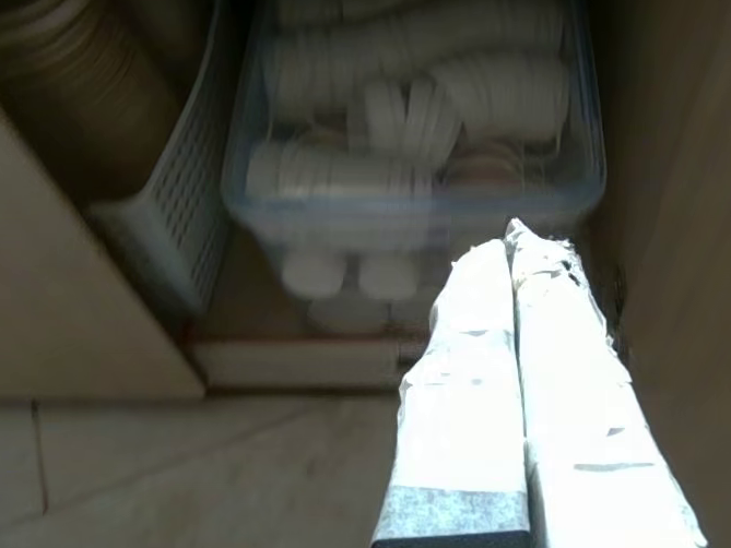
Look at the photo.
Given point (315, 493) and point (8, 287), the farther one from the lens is point (315, 493).
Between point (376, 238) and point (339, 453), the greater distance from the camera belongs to point (339, 453).
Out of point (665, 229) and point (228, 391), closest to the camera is point (665, 229).
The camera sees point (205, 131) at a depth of 71 centimeters.
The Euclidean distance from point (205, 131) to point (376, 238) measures 24 centimeters.
